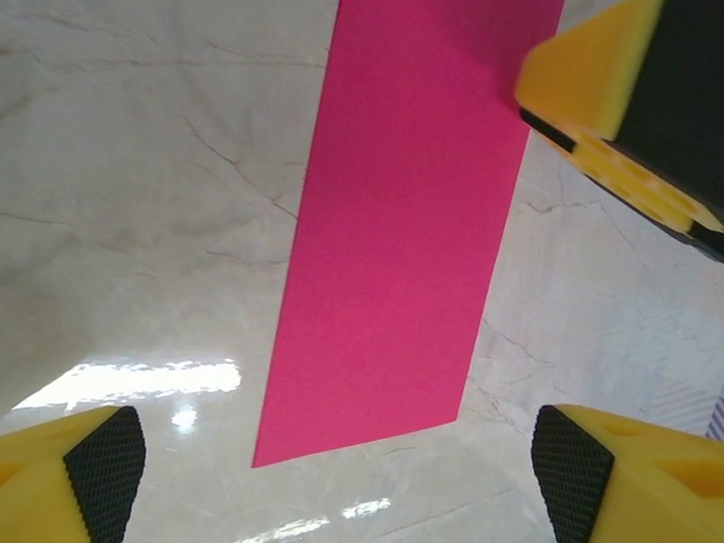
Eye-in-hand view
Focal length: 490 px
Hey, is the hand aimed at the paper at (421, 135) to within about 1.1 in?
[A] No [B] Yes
[A] No
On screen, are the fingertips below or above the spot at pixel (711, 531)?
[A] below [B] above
[B] above
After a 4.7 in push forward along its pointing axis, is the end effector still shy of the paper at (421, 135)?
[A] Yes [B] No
[B] No
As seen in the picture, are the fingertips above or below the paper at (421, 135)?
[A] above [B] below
[B] below
